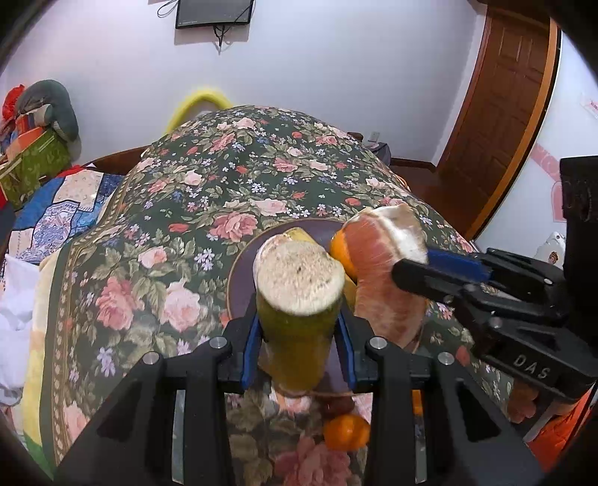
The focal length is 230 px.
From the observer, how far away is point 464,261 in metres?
0.117

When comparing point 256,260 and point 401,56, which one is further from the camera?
point 401,56

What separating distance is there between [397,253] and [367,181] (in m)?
0.321

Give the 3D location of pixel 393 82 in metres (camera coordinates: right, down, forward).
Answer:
(0.689, -1.167, 1.297)

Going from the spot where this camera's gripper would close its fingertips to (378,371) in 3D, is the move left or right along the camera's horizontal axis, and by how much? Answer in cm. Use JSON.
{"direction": "right", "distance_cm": 2.7}

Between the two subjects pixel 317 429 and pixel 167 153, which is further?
pixel 167 153

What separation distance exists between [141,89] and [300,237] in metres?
1.387

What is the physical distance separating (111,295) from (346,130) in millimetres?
1706

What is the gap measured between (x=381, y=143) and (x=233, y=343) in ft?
5.726

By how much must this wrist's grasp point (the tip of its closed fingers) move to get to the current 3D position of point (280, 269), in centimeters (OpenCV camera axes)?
(-0.7, -2.5, -4.7)

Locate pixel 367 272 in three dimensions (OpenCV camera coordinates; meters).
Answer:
(0.043, 0.020, 0.140)

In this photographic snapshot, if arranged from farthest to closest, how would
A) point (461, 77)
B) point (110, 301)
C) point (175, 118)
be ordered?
point (461, 77) → point (175, 118) → point (110, 301)

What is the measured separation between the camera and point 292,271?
0.083 metres

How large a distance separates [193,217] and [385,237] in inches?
10.41

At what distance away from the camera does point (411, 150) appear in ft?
6.127

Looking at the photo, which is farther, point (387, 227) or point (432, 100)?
point (432, 100)

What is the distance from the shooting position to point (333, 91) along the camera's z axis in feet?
4.172

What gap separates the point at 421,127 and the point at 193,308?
86.61 inches

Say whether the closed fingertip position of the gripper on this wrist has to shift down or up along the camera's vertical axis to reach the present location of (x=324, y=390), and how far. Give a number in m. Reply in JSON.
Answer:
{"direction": "down", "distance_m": 0.078}

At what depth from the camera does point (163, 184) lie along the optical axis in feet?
1.160

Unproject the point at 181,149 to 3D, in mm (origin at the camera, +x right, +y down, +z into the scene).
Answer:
(-277, -215, 456)

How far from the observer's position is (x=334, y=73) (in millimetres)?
1177

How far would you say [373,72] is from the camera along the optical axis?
1.211 meters

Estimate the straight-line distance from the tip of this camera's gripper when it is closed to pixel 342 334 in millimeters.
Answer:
50

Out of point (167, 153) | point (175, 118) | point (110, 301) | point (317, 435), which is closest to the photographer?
point (317, 435)

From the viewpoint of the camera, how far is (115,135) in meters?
0.960

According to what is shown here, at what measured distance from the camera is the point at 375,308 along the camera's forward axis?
5.50 inches
